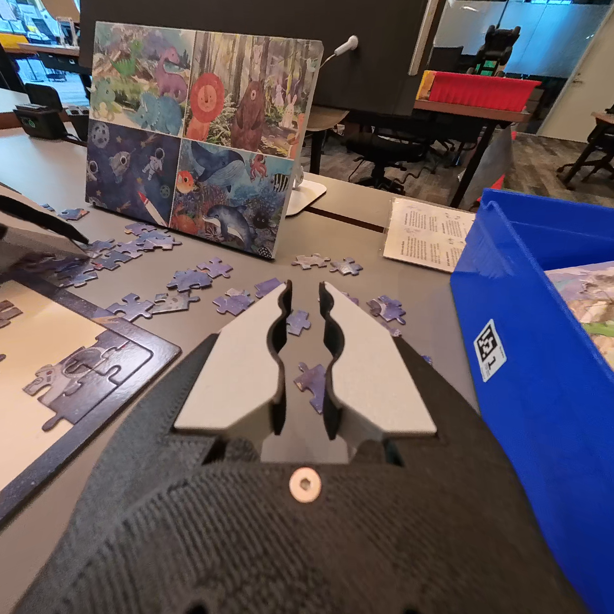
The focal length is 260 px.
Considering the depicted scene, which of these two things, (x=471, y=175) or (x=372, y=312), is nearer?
(x=372, y=312)

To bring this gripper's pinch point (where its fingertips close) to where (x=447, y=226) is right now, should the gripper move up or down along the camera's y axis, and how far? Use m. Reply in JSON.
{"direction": "up", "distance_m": 0.116}

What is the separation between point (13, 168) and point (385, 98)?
62.9 cm

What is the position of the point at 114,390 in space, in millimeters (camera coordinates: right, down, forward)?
(-138, 60, 184)

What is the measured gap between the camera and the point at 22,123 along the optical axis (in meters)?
0.573

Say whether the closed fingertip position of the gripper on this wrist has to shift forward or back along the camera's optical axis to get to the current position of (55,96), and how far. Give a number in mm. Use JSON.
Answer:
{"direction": "forward", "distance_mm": 418}

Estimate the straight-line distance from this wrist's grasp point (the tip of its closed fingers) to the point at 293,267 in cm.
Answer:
16.2

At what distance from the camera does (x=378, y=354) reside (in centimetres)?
8.6

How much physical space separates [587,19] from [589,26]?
9.3 centimetres

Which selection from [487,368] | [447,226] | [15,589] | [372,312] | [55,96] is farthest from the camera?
[55,96]

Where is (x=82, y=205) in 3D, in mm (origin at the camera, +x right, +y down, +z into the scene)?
(-330, -149, 378)

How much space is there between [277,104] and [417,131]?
1.648 meters

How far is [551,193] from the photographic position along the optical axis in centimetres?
274.3

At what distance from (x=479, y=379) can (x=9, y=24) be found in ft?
20.680

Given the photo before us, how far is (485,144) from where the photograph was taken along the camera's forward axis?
4.675 feet

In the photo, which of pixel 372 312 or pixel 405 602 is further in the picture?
pixel 372 312

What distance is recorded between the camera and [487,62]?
1470mm

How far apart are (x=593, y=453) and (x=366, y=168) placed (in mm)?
3390

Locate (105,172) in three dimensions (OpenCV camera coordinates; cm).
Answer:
(-27.8, -18.6, 35.5)

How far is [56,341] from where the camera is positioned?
210 millimetres

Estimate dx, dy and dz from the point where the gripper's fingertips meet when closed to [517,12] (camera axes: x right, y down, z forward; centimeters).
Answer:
(339.6, -473.9, 400.7)

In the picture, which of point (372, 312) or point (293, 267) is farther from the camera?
point (293, 267)

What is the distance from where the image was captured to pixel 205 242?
33.2 cm

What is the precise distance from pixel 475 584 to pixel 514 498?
0.021 metres

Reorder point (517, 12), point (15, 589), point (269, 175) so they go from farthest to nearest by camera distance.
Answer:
point (517, 12)
point (269, 175)
point (15, 589)

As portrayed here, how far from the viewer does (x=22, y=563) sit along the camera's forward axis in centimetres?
12.2

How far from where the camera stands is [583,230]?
246mm
